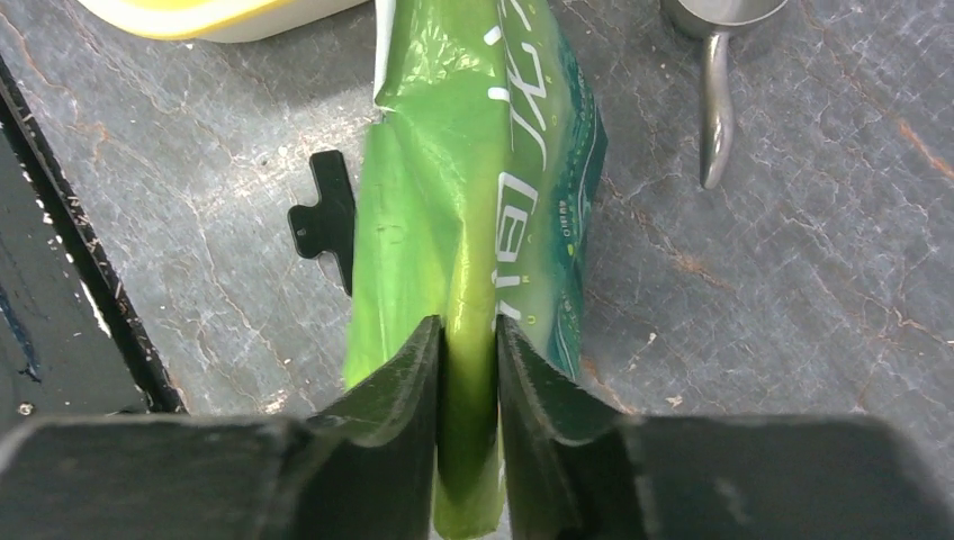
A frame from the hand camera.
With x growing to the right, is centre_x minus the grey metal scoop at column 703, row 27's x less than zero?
yes
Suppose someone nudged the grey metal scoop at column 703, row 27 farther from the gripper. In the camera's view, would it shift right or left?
right
